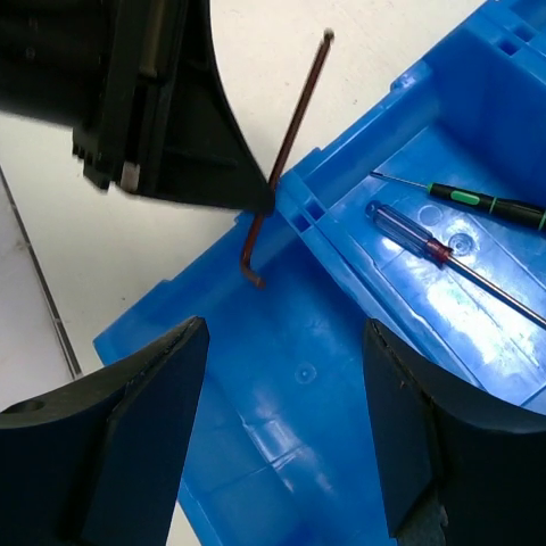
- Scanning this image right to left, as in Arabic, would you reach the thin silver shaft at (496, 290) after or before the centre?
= before
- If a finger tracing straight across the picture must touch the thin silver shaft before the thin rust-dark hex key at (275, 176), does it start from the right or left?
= right
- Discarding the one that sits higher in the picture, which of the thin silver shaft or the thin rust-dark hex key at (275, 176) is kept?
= the thin silver shaft
